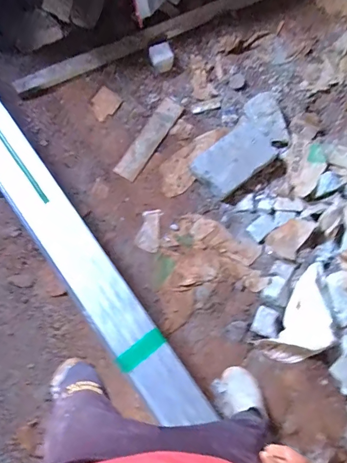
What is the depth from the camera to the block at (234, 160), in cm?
144.8
